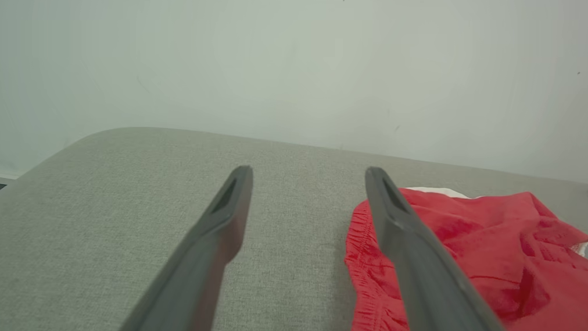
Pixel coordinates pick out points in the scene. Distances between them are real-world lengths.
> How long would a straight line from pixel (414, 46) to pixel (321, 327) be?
That's roughly 21.8 inches.
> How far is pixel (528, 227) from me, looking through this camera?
That's 9.9 inches.
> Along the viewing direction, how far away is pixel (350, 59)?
It's roughly 22.6 inches from the lens.
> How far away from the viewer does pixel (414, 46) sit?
Pixel (414, 46) sits about 22.2 inches away.
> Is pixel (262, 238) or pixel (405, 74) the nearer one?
Pixel (262, 238), by the look of it.
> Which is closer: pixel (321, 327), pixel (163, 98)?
Pixel (321, 327) is in front.
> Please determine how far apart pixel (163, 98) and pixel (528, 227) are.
It's about 25.4 inches.
